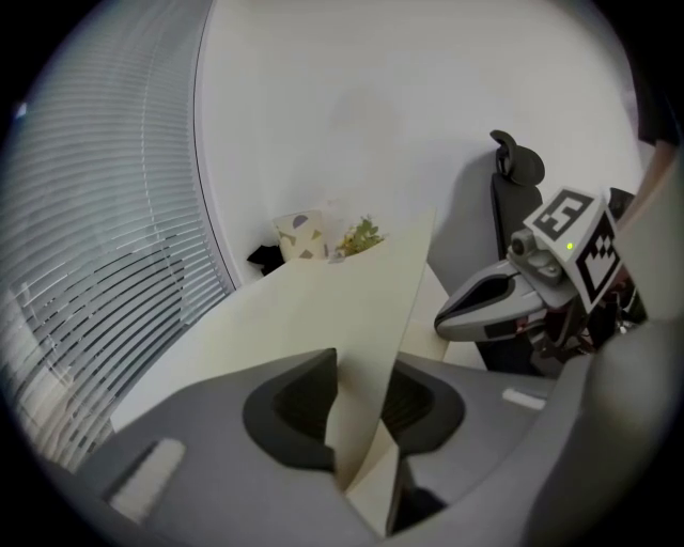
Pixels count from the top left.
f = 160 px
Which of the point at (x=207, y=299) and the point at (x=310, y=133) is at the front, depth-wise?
I'd say the point at (x=207, y=299).
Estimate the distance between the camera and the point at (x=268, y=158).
Close to 53.8 cm.
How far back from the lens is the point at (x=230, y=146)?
It's about 39.5 cm away.
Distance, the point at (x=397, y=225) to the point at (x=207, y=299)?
67.9 cm
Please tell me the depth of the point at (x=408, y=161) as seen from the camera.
It's roughly 47.2 cm from the lens.
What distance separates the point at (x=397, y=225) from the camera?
Approximately 57.6 cm.
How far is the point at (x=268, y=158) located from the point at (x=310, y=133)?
About 19.9 cm apart.
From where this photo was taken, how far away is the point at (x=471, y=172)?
Looks like 43.3 cm.
